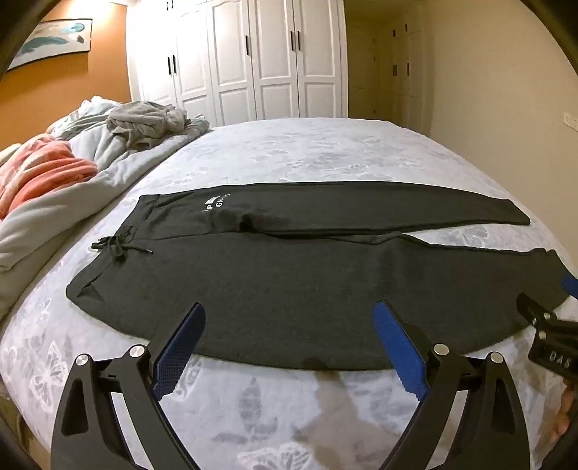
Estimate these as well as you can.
1. which one closer to camera, point [452, 92] or point [168, 355]? Answer in a sentence.
That's point [168, 355].
2. which one closer to camera, point [296, 124] or point [333, 282]? Answer in a sentence.
That's point [333, 282].
3. which one closer to camera, point [400, 215] or point [115, 142]? Answer in a sentence.
That's point [400, 215].
4. From the camera, how far is point [384, 247]? Answer in a sentence.
The camera is 27 centimeters from point [384, 247].
5. Any idea how far point [115, 142] is from point [384, 247]? Tell me briefly.
~122 centimeters
